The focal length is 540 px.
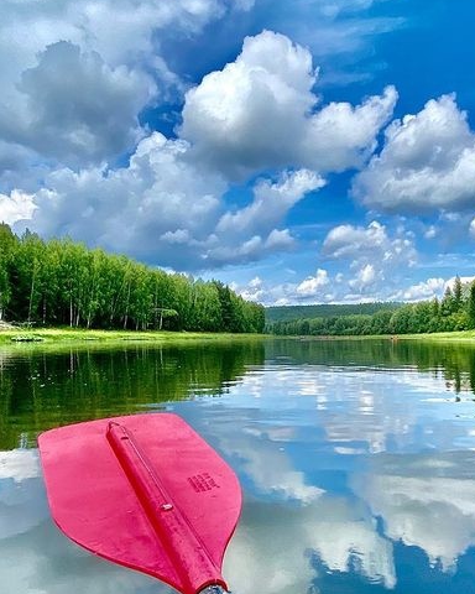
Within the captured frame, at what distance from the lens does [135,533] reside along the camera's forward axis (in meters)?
3.80

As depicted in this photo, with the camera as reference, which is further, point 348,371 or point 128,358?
point 128,358

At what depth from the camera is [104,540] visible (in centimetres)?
379

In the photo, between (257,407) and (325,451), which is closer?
(325,451)

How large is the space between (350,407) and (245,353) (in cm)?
4140

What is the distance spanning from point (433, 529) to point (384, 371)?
70.1ft

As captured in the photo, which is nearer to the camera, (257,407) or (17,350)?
(257,407)

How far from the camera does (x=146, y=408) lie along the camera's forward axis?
1365 cm

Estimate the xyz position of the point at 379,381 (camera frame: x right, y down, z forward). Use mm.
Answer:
(5682, 3418, 20761)

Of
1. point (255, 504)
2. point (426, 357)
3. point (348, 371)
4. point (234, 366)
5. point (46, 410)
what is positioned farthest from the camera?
point (426, 357)

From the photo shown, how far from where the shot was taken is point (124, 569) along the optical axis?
5100 millimetres

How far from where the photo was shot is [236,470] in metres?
7.75

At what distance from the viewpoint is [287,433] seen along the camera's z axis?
1047 cm

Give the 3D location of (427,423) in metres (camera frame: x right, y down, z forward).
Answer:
(4.14, 2.78, 11.16)

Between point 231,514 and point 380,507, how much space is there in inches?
114

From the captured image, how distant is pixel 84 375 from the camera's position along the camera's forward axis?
23.9m

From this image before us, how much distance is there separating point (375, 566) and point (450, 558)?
2.38ft

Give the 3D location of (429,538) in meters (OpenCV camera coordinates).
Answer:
(1.95, 2.46, 5.18)

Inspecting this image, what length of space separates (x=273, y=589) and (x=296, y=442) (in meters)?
5.29

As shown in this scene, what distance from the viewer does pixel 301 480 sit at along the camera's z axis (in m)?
7.23

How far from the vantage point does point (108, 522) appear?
13.1 ft

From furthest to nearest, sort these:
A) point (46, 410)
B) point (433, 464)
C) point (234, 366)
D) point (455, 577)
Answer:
point (234, 366)
point (46, 410)
point (433, 464)
point (455, 577)

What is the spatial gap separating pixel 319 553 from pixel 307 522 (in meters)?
0.74
